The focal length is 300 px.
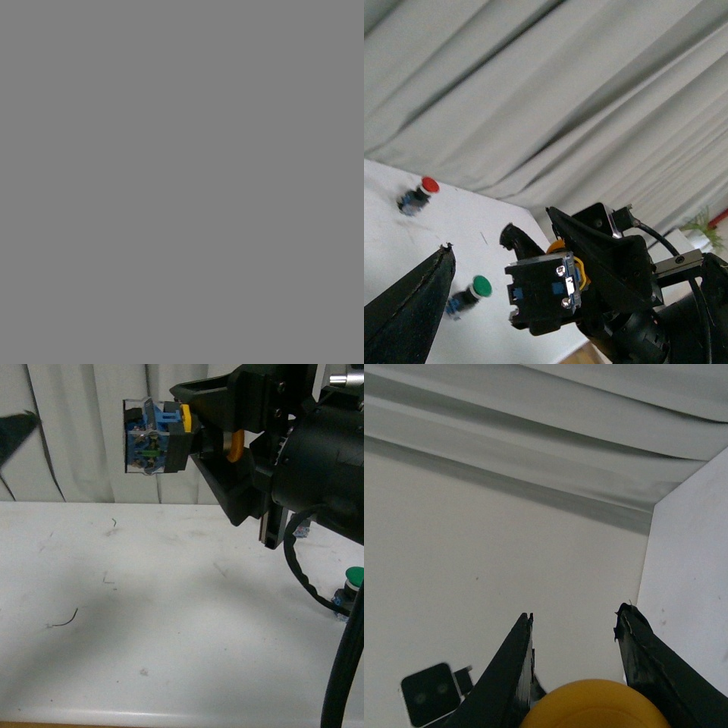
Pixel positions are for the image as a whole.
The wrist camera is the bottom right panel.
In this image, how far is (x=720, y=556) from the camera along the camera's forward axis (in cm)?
51.6

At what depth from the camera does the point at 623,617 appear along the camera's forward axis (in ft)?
0.303

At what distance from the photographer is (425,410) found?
2.019ft

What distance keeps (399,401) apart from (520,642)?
0.680m

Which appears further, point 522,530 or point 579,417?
point 522,530

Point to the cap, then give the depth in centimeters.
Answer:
[595, 707], 6.4 centimeters

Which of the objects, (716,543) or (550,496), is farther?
(550,496)

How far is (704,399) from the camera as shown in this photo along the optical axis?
46.7 cm

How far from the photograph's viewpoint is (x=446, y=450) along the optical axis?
2.551ft

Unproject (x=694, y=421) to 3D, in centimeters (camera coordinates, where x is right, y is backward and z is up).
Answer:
(25.1, -51.7, 21.0)

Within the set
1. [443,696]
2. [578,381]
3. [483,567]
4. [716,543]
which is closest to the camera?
[443,696]

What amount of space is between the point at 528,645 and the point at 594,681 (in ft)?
0.068

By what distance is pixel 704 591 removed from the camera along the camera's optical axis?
535mm

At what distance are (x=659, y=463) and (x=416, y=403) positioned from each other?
51.7 centimetres

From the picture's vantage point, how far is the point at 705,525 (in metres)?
0.585

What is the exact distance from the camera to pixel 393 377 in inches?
21.02

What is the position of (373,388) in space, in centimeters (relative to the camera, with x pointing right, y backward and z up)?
(-34.1, -58.6, 31.1)
